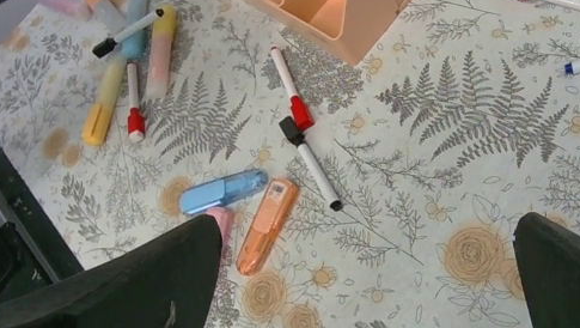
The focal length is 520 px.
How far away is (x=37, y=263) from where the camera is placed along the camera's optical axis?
1.903 feet

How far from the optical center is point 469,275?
13.78 inches

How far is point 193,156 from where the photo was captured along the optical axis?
20.84 inches

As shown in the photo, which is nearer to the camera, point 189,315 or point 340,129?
point 189,315

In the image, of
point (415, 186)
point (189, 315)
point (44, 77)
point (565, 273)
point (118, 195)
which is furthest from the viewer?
point (44, 77)

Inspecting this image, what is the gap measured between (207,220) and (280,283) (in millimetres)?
291

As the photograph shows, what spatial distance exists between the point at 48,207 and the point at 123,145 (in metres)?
0.110

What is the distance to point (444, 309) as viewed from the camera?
13.78 inches

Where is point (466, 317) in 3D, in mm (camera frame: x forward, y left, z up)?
(340, -121, -106)

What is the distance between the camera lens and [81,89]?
667 mm

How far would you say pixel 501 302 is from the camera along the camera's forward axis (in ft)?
1.090

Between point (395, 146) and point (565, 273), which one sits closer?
point (565, 273)

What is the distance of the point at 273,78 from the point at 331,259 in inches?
7.86

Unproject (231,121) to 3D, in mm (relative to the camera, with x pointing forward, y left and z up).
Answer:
(522, 55, 42)

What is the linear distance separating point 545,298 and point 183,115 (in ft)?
1.582

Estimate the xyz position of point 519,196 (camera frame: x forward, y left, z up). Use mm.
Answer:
(352, -165, -24)

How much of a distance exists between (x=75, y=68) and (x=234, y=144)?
0.980 feet

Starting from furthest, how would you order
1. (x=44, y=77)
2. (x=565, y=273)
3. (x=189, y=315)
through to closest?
(x=44, y=77), (x=189, y=315), (x=565, y=273)

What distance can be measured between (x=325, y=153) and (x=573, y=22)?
230 millimetres

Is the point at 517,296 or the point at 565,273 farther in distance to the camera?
the point at 517,296

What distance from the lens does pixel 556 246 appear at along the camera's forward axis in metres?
0.109

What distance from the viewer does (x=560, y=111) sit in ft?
1.182

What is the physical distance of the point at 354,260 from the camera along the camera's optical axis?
0.399 metres
